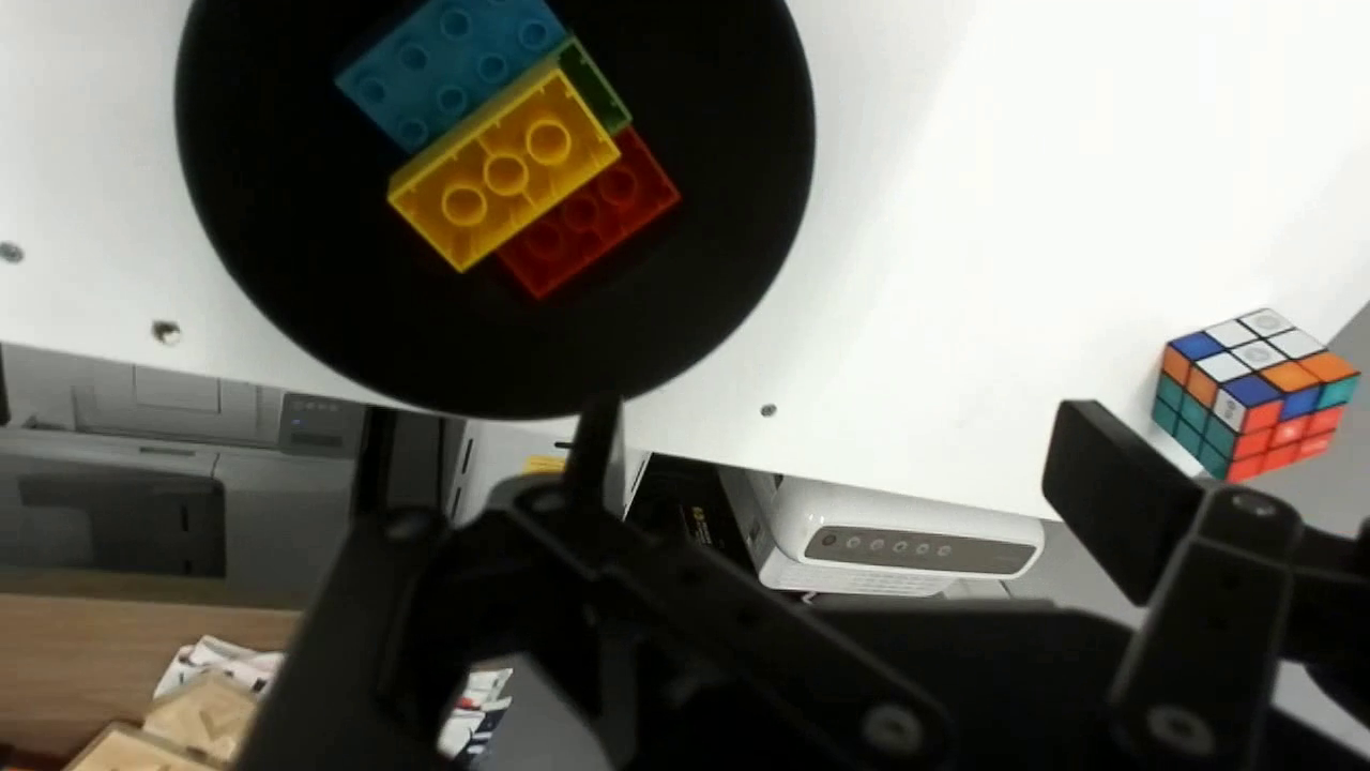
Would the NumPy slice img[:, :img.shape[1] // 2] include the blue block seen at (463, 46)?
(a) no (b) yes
b
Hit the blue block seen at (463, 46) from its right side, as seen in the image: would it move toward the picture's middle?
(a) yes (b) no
b
